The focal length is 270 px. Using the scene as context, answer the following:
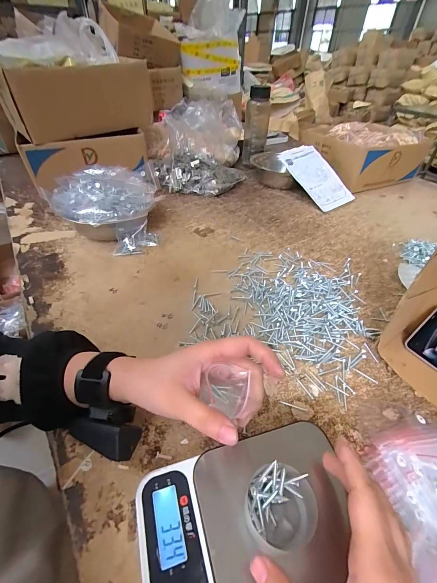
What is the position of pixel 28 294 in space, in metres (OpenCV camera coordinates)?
(-0.324, 0.005, 0.465)

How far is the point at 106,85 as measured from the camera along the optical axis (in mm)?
735

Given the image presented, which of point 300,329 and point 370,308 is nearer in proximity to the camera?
point 300,329

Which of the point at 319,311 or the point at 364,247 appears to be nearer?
the point at 319,311

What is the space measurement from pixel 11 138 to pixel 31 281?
0.805 meters

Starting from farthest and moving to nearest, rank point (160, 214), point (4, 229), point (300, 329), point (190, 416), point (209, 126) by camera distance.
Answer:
point (4, 229) → point (209, 126) → point (160, 214) → point (300, 329) → point (190, 416)

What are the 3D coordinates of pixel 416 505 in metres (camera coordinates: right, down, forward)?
(0.190, 0.206, 0.262)

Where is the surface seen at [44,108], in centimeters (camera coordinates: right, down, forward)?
(-52.0, -54.9, 81.9)

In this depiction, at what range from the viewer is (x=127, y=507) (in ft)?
0.841

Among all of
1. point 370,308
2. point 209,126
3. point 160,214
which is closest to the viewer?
point 370,308

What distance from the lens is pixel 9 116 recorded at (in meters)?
0.705

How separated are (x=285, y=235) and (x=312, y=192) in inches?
8.23

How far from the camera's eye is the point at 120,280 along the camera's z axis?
50.0 cm

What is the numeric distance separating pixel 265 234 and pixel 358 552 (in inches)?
22.41

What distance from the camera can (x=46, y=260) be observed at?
0.539 metres

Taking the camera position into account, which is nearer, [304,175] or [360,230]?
[360,230]

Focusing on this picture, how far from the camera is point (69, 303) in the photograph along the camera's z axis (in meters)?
0.452

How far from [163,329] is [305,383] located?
0.218 metres

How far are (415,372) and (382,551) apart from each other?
0.922 ft

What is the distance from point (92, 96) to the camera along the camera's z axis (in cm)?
77.9

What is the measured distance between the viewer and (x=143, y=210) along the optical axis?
57.4cm

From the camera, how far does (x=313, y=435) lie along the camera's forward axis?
0.927 ft

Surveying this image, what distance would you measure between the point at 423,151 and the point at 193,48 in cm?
115.5
